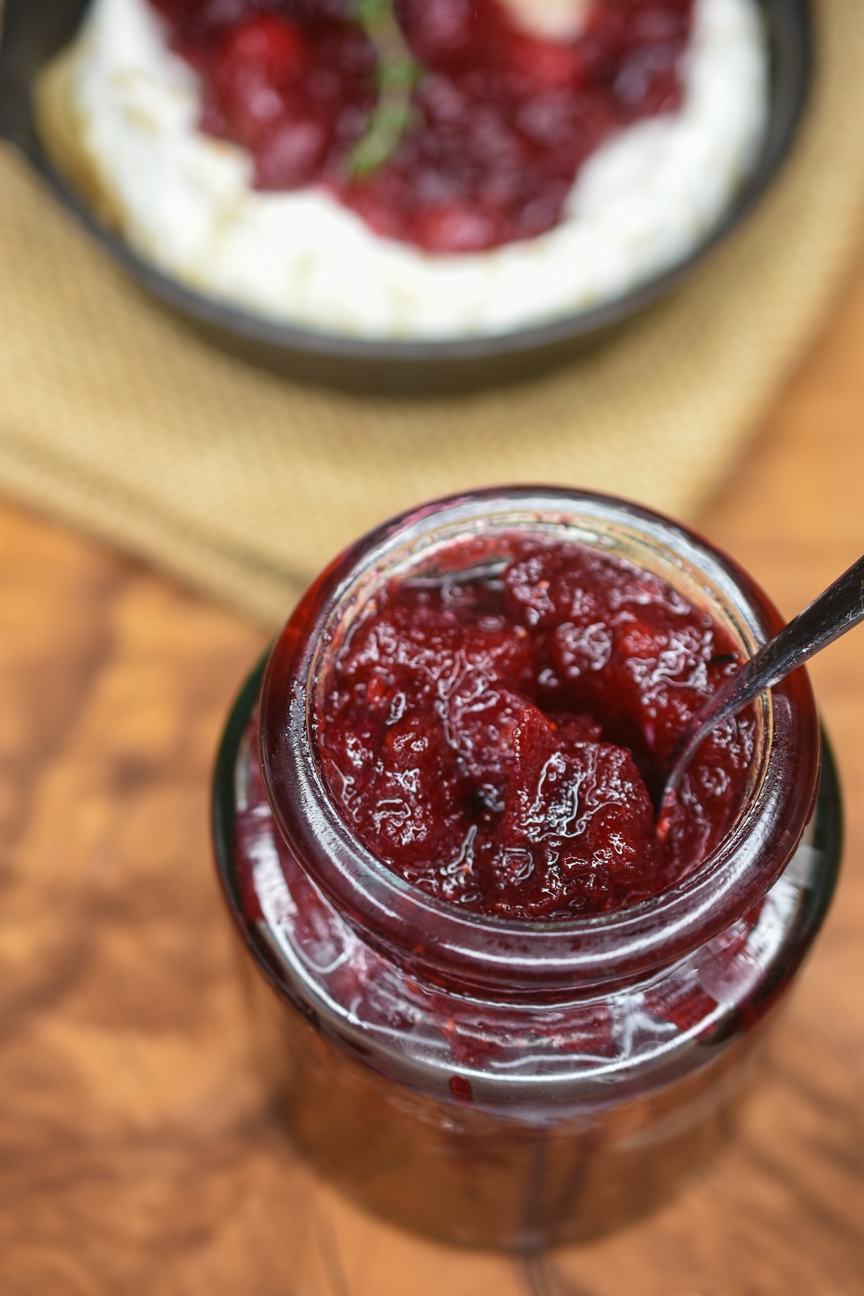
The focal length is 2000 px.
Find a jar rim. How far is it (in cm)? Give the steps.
Position in the image: (500, 937)
Edge pixels: (263, 696), (795, 840)
Span in the image = √((795 - 263)² + (840 - 696)²) = 551 px
Physical span ≈ 6.7 cm
Depth = focal length · physical span / span in the image = 2000 · 6.7 / 551 = 24.3 cm
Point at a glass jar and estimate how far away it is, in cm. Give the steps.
Position in the image: (489, 1001)
Edge pixels: (504, 1244), (525, 487)
Span in the image = √((525 - 504)² + (1244 - 487)²) = 757 px
Physical span ≈ 9.9 cm
Depth = focal length · physical span / span in the image = 2000 · 9.9 / 757 = 26.2 cm
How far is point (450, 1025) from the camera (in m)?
0.26
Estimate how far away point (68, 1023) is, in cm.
34.8
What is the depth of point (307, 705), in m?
0.25
